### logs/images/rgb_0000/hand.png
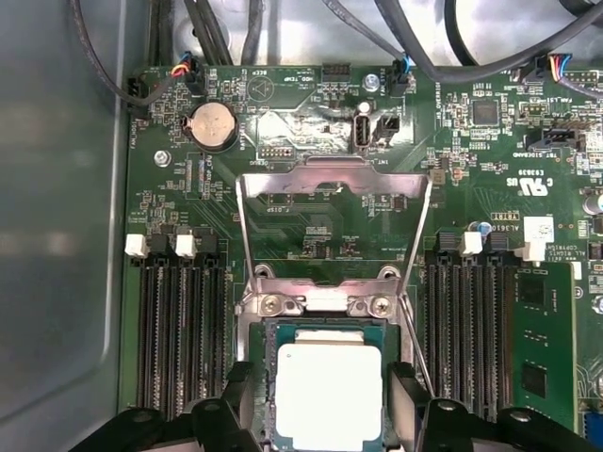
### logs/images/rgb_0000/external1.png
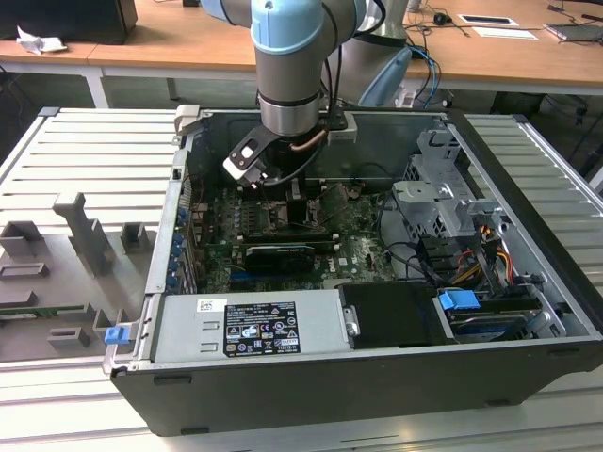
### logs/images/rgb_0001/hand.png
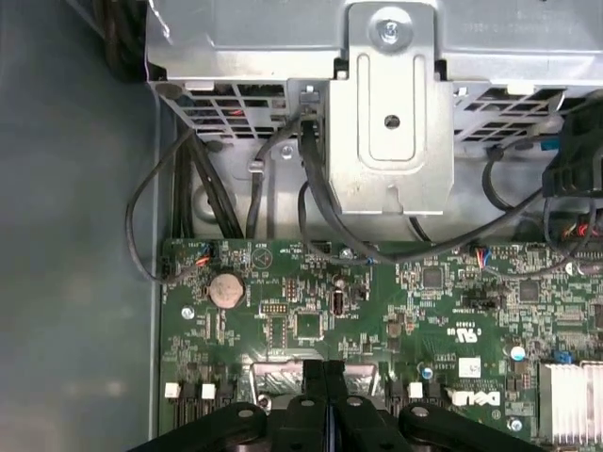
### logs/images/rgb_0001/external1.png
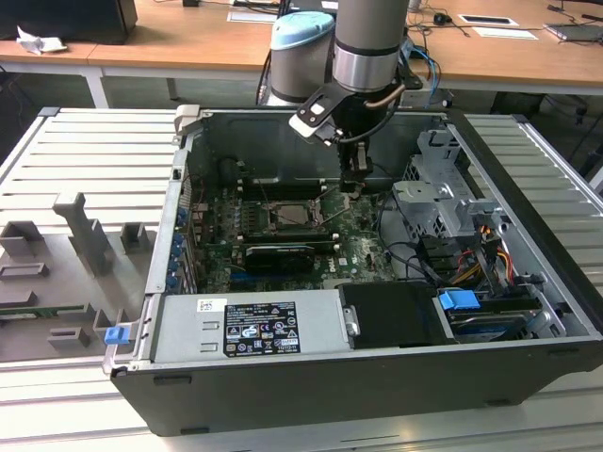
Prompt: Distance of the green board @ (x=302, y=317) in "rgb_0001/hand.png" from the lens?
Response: 22.3 centimetres or so.

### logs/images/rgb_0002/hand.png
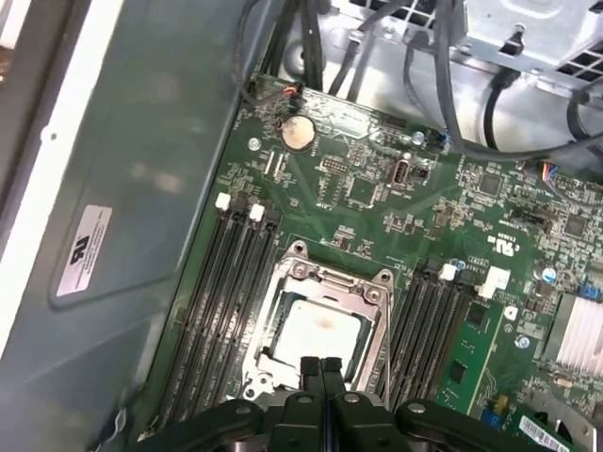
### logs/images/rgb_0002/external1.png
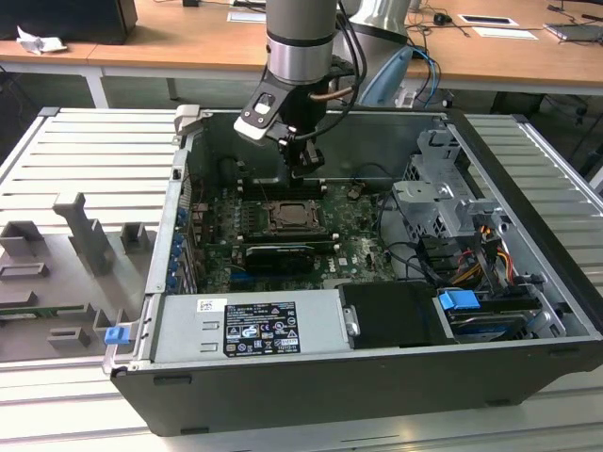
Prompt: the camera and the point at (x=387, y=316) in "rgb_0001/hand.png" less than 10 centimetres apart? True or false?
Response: False

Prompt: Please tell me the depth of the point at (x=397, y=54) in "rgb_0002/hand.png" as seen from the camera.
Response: It's 24.6 centimetres away.

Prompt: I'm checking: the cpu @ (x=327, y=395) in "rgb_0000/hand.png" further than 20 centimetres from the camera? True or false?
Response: False

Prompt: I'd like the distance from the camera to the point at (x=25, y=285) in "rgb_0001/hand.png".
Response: Roughly 11.4 centimetres.

